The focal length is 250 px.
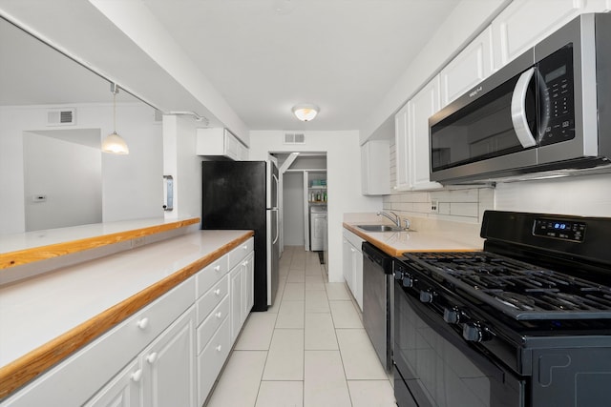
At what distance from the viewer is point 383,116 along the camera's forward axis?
2678 mm

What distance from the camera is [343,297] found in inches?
126

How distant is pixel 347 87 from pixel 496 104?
5.40 feet

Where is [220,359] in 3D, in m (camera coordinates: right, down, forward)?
(-0.57, 1.05, 1.67)

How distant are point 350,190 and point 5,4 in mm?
3539

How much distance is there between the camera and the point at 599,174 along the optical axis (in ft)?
3.37

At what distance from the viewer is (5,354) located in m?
0.53

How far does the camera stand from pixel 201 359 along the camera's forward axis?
4.55 ft

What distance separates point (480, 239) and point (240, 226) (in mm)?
2266

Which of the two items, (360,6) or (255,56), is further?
(255,56)

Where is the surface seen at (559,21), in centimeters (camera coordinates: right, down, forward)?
(90, -65, 88)

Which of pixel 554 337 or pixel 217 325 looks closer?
pixel 554 337

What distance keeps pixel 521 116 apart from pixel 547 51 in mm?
202

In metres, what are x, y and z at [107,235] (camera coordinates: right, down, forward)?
(-1.05, 0.17, 1.32)

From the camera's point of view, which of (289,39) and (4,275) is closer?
(4,275)

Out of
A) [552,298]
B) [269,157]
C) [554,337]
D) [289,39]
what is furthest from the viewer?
[269,157]

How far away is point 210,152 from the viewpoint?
283 centimetres

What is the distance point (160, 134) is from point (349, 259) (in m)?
2.96

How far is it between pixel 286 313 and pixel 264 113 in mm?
2410

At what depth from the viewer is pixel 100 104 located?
3.15 m

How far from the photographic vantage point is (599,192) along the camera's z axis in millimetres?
1021

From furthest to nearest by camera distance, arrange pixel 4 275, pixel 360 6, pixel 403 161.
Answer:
pixel 403 161 → pixel 360 6 → pixel 4 275

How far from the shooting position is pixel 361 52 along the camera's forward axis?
188cm
